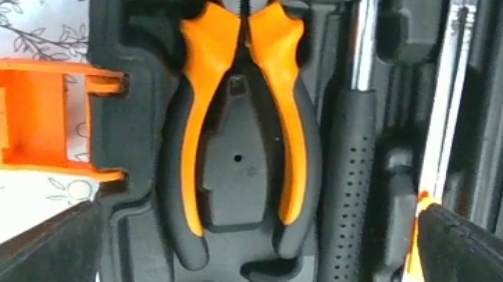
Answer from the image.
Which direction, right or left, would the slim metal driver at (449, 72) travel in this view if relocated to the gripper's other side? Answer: left
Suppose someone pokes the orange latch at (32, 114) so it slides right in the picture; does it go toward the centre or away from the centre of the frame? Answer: toward the centre
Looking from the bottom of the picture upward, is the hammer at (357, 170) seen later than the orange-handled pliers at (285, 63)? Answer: no
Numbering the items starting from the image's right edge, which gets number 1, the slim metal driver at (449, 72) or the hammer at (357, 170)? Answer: the slim metal driver
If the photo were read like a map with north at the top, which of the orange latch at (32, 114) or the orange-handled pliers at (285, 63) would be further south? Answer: the orange latch
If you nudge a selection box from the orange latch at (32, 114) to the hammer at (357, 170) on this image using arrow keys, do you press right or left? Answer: right
